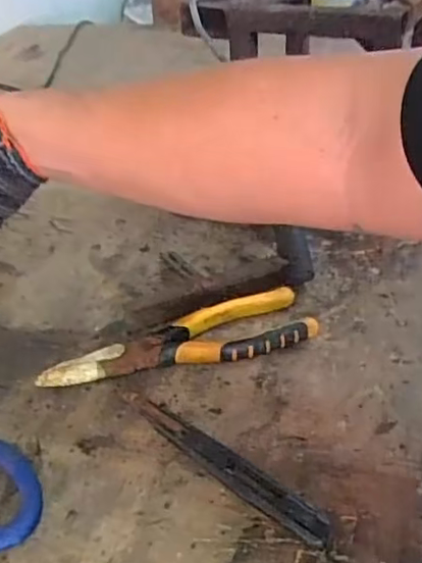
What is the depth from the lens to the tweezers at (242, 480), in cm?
35.3
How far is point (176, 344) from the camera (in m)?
0.41
